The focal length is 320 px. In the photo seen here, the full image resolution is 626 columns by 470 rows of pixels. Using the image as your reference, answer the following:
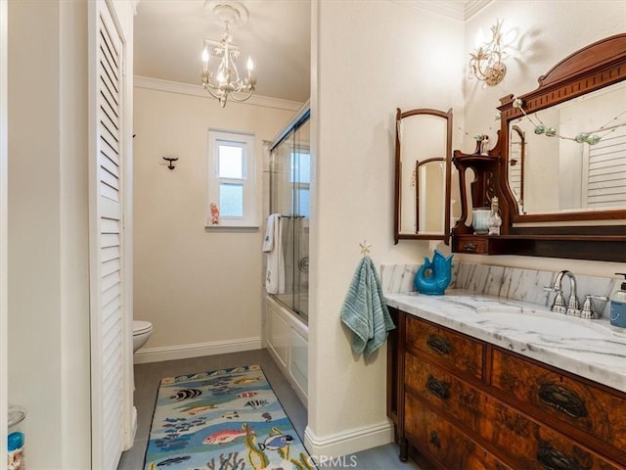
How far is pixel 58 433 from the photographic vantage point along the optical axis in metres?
1.14

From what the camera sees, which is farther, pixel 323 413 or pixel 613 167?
pixel 323 413

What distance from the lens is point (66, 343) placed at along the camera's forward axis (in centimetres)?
115

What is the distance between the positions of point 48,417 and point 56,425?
4cm

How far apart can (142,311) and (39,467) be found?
75.4 inches

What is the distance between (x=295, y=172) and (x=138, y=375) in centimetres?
216

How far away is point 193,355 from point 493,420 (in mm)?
2701

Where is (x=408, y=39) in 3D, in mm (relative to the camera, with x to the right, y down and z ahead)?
(553, -1131, 1836)

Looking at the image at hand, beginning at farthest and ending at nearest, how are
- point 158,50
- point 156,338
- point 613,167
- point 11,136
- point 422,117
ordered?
point 156,338, point 158,50, point 422,117, point 613,167, point 11,136

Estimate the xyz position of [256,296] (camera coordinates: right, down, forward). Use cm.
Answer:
(-59, 64, 331)

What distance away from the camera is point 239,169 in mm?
3307

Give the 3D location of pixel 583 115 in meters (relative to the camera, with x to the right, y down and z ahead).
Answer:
(1.18, -0.52, 1.38)

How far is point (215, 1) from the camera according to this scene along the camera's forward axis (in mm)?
1950

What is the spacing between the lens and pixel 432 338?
1449mm

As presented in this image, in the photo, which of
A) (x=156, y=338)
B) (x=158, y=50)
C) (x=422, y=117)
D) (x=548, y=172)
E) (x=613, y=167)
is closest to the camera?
(x=613, y=167)

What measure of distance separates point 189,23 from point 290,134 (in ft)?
3.40

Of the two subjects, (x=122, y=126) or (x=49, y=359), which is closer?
(x=49, y=359)

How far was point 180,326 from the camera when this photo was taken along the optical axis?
3053mm

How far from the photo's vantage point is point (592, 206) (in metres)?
1.34

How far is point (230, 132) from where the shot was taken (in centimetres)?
323

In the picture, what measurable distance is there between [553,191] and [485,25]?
110 cm

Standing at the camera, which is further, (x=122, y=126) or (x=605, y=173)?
(x=122, y=126)

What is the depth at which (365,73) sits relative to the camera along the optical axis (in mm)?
1736
